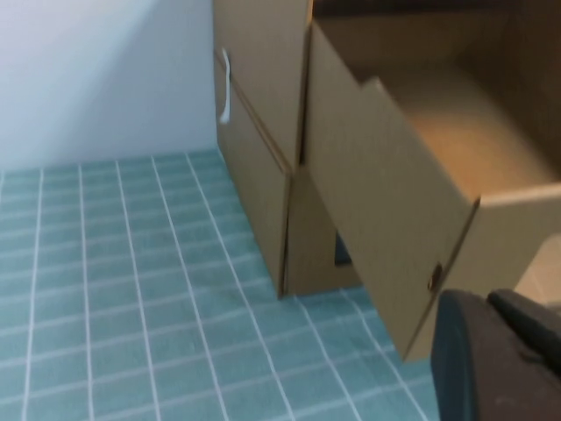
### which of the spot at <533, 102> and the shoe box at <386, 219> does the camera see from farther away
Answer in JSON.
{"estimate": "spot at <533, 102>"}

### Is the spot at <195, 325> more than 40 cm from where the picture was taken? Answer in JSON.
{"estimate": true}

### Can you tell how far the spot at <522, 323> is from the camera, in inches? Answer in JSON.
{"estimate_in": 3.9}

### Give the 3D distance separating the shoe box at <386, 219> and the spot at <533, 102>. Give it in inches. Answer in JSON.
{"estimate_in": 9.9}

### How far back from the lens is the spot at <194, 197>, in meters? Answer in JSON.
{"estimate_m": 0.654}

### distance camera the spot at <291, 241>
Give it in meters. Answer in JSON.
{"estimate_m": 0.467}

